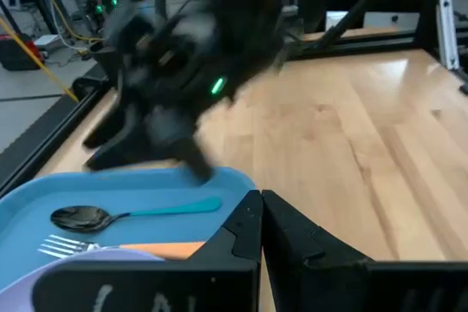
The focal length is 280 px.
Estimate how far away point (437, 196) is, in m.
0.326
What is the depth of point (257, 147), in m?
0.439
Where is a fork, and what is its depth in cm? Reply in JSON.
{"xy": [59, 247], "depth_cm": 33.7}
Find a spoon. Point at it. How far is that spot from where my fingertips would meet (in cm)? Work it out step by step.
Where the fingertips would meet: at (262, 208), depth ≈ 11.0 cm
Spoon: at (82, 219), depth ≈ 34.1 cm
Ahead = object depth - fingertip depth = 34.1 - 11.0 = 23.1 cm
Right of the fingertips ≈ -19.8 cm
Down from the fingertips ≈ 5.5 cm
Straight-line distance = √(ahead² + right² + down²) = √(23.1² + (-19.8)² + 5.5²) = 30.9 cm
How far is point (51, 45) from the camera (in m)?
3.612
